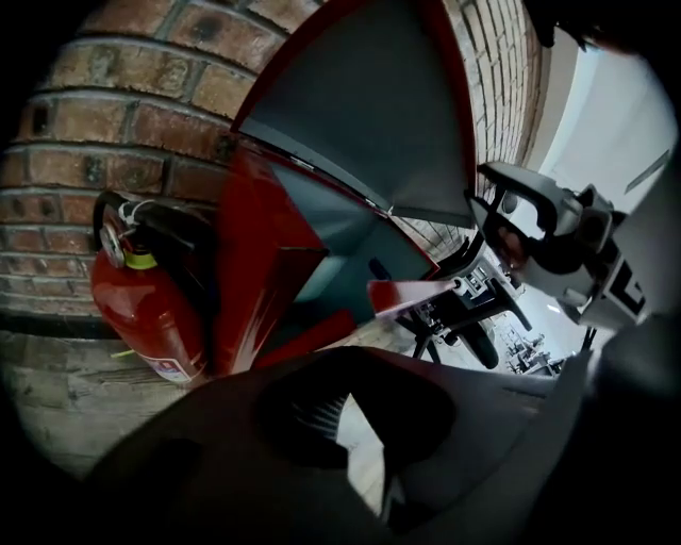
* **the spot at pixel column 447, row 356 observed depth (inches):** 47.9
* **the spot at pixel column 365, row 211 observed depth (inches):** 13.2
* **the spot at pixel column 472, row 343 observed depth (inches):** 21.2
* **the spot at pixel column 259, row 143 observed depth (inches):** 5.5
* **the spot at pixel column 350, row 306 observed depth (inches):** 17.6
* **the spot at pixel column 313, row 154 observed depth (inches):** 7.4
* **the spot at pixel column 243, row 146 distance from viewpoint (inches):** 4.5
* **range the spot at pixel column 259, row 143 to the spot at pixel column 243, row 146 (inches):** 1.4
